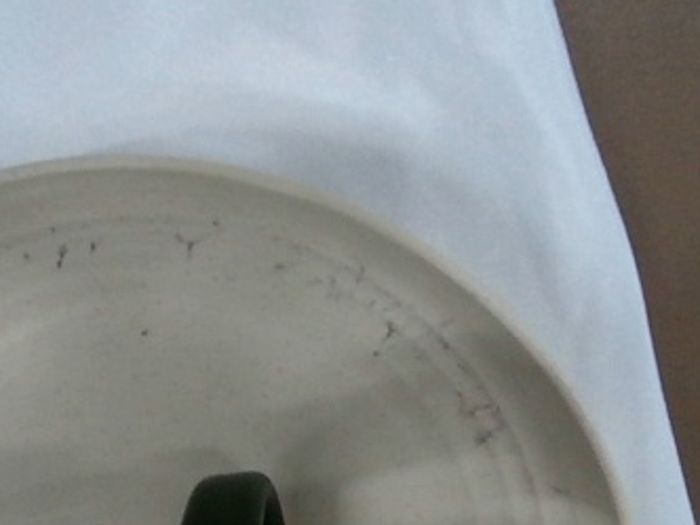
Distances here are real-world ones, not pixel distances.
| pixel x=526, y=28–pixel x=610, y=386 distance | 8.8 centimeters |
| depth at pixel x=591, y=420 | 19.3 centimeters |
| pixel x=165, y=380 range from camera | 20.2 centimeters |
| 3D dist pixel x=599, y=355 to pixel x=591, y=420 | 1.9 centimeters |
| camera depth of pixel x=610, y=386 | 20.6 centimeters |
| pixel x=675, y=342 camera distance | 20.9 centimeters |
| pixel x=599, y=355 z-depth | 20.4 centimeters |
